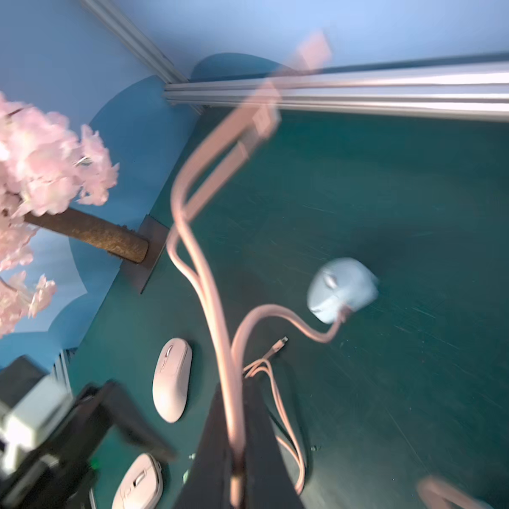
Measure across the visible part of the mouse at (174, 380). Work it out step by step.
True span ~ 5.6 cm
Edges: (154, 378), (188, 382)
Span in the image = sqrt((188 - 154)**2 + (382 - 378)**2) = 34 px
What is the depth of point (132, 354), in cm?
57.2
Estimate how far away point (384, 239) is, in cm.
33.2
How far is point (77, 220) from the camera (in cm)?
55.1
